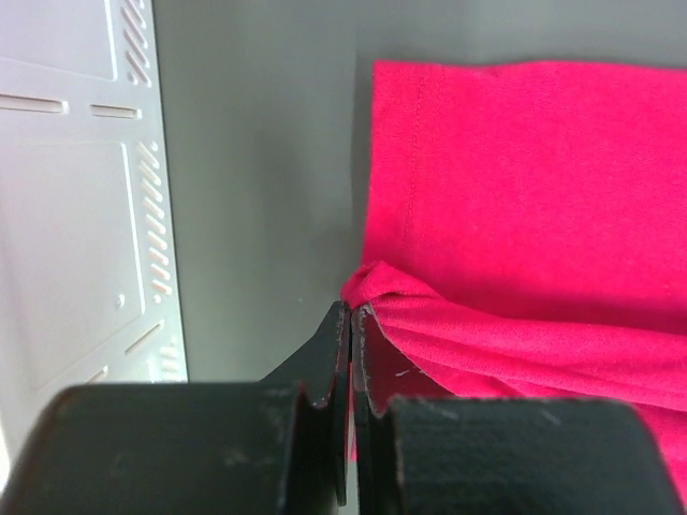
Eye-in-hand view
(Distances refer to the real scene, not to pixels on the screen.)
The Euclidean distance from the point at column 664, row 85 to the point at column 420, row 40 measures 0.083 m.
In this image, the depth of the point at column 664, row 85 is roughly 0.139 m.
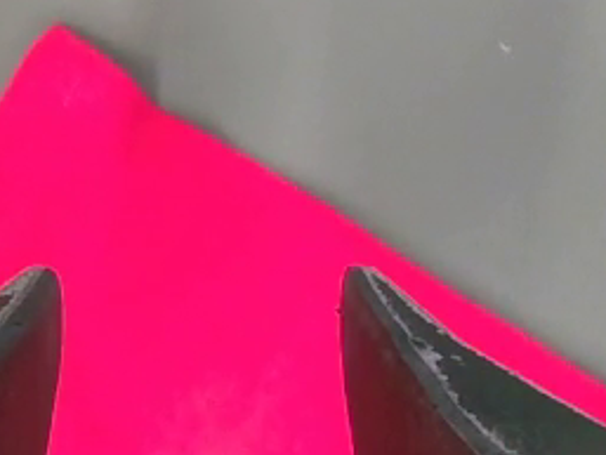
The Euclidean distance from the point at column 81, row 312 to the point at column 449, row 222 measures 0.093 m.
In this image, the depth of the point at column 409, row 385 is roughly 0.103 m.
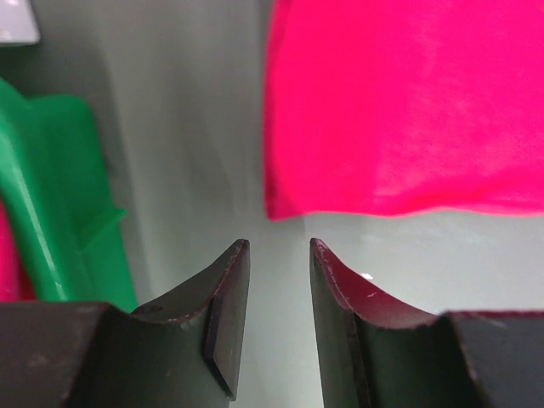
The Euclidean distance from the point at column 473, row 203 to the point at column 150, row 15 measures 0.155 m.
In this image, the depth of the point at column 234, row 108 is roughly 0.138 m.
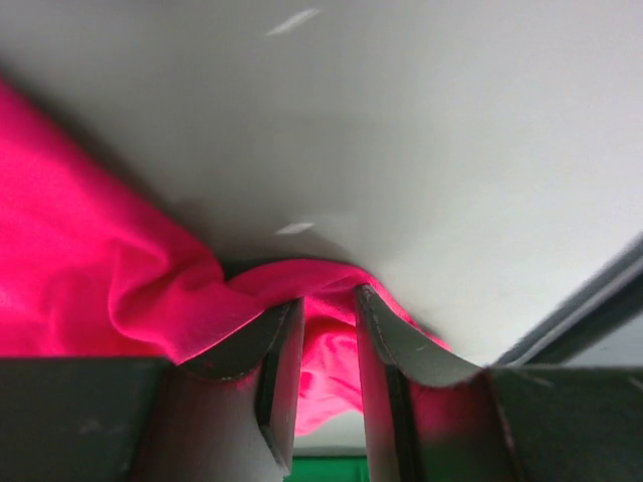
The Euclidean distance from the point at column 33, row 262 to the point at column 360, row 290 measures 0.103 m.
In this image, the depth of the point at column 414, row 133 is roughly 0.096 m.
